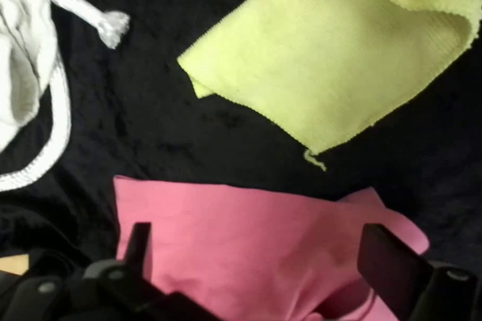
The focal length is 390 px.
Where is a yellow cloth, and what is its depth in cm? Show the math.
Location: (320, 57)
Opposite edges: (186, 72), (440, 72)
Size in the image = 440 − 186 = 254 px
Real size ≈ 14.4 cm
Distance = focal length × real size ÷ size in the image = 390 × 14.4 ÷ 254 = 22.1 cm
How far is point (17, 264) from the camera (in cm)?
35.7
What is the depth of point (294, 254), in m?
0.289
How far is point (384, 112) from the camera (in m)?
0.225
